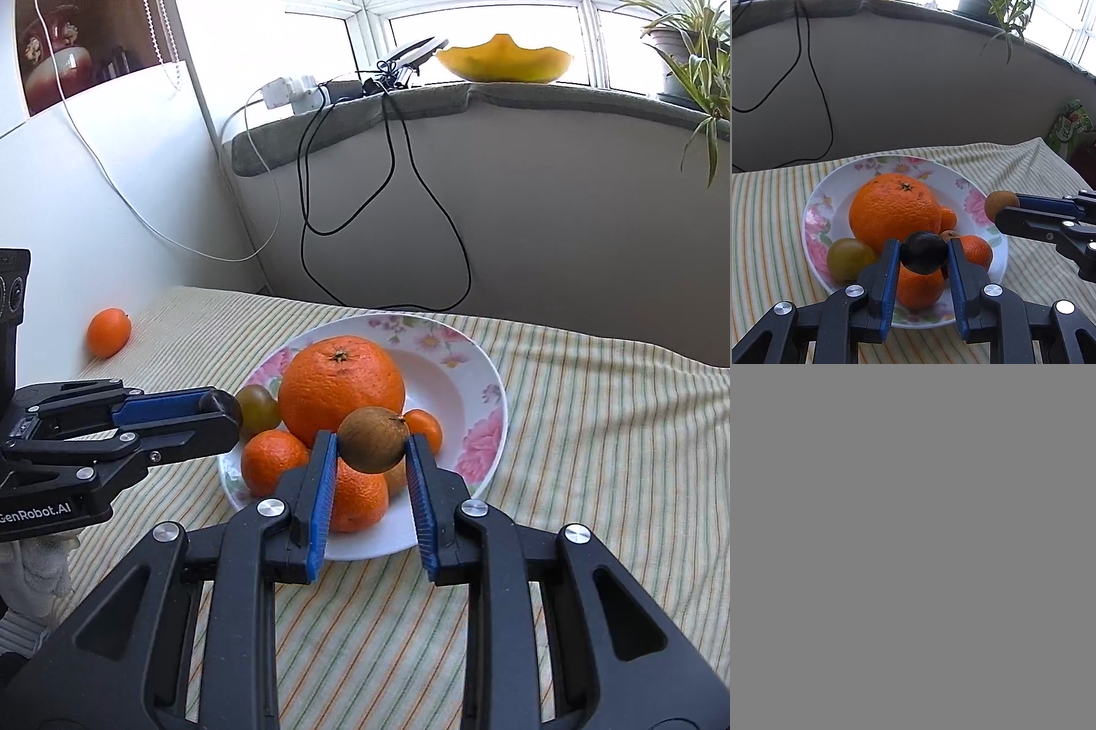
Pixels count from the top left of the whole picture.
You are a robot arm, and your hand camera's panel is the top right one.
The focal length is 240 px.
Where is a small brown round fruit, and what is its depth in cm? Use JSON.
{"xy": [1000, 203], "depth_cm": 15.9}
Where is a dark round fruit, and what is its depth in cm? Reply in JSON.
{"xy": [924, 252], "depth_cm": 11.1}
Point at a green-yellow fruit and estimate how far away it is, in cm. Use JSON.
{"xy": [849, 258], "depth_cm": 14.3}
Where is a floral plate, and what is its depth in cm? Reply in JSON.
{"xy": [969, 197], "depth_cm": 24.6}
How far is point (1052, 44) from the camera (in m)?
1.455
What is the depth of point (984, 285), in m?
0.080
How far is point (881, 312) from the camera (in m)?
0.073
